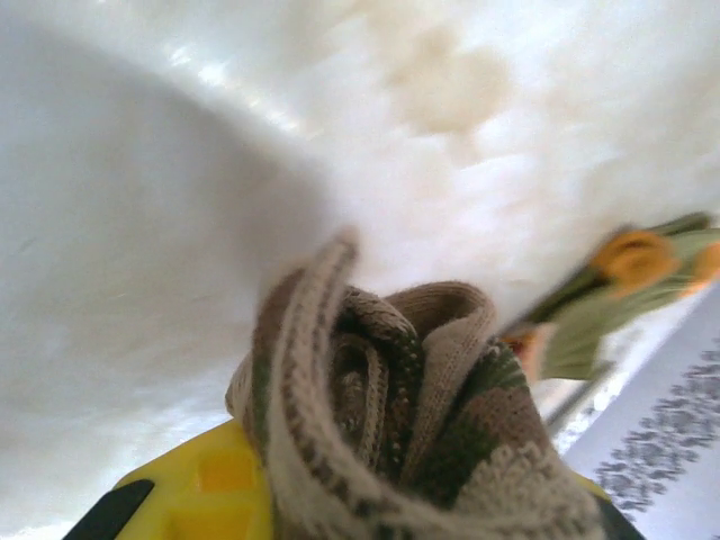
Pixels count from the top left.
closer: the spot at (x=541, y=322) or the spot at (x=136, y=207): spot at (x=136, y=207)
the spot at (x=55, y=119) camera depth (inches): 3
camera depth of the spot at (x=567, y=107) (inches): 6
excess range of the spot at (x=700, y=116) relative to the spot at (x=302, y=351) (inches): 6
